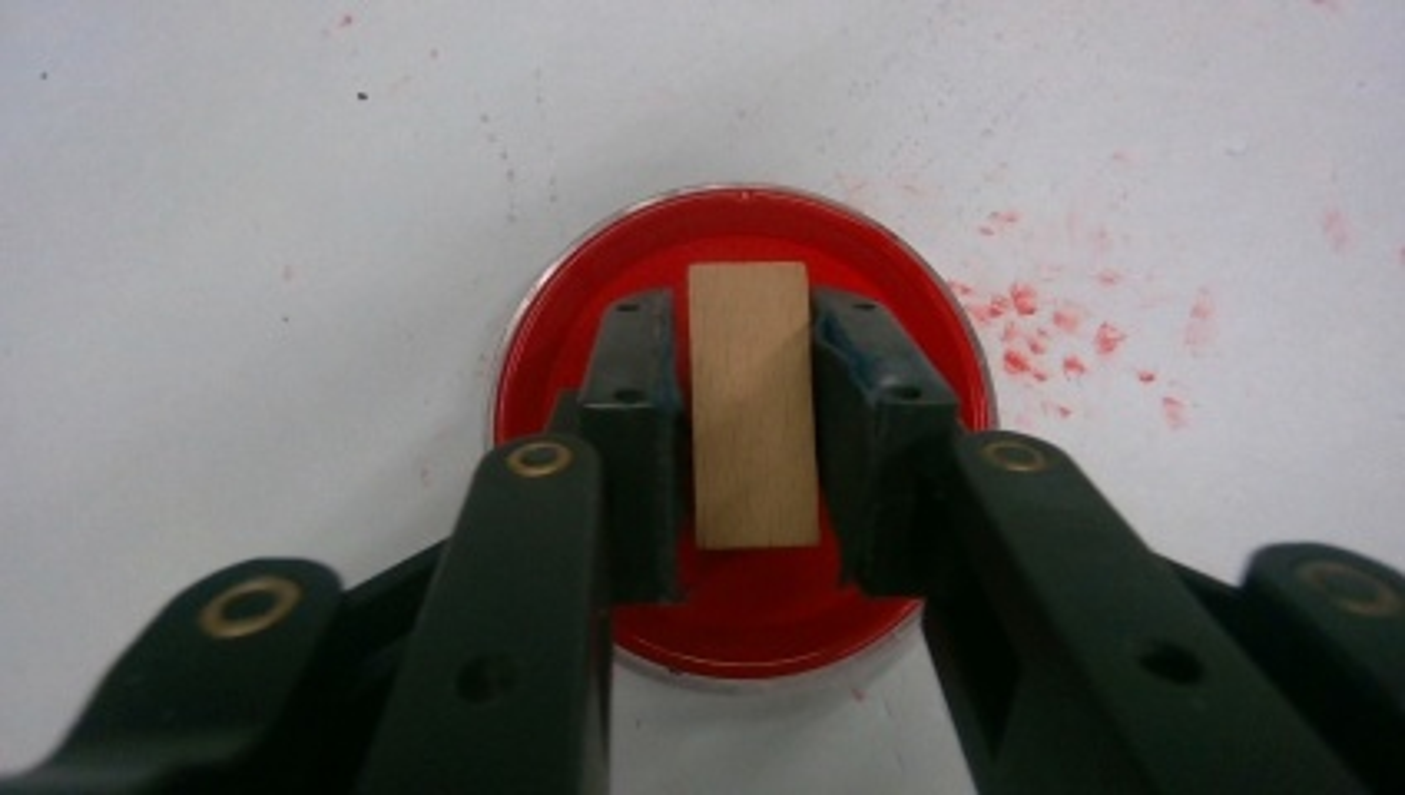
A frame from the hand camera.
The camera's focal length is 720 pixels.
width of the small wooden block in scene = 1.6 cm
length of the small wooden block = 3.8 cm
